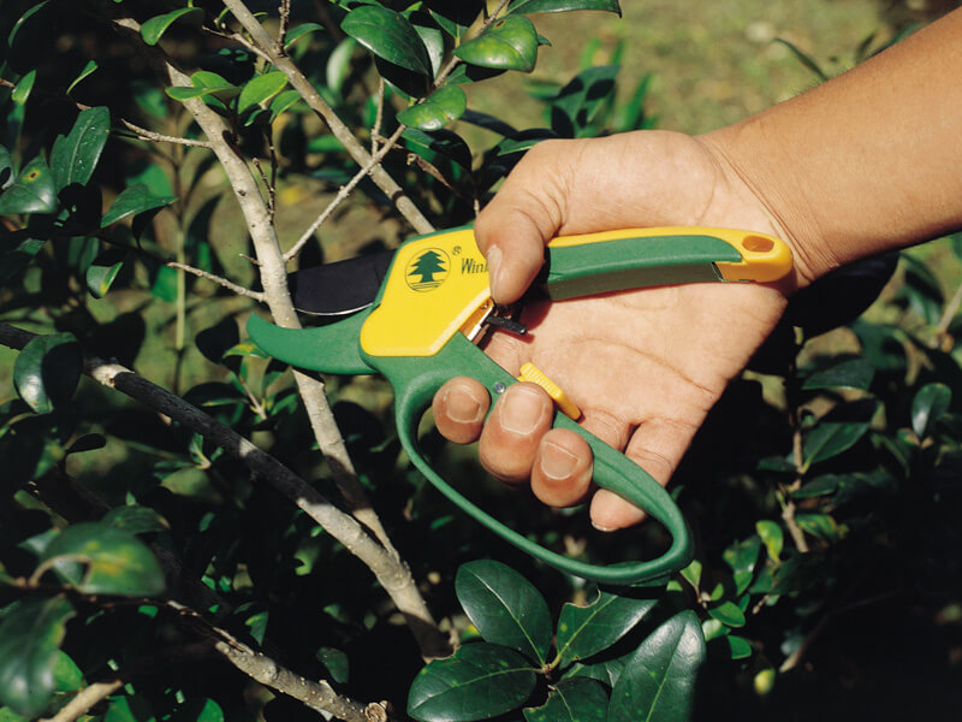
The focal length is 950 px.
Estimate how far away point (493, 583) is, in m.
0.329
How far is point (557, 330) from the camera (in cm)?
42.7
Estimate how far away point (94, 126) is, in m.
0.309
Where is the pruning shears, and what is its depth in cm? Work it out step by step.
Pixel: (459, 309)
Opposite edges: (248, 324), (782, 276)
Apparent span = sqrt((782 - 248)^2 + (324 - 276)^2) = 536 px
Actual span: about 20.0 cm
Distance from the camera = focal length * actual span / apparent span = 950 * 20.0 / 536 = 35.4 cm
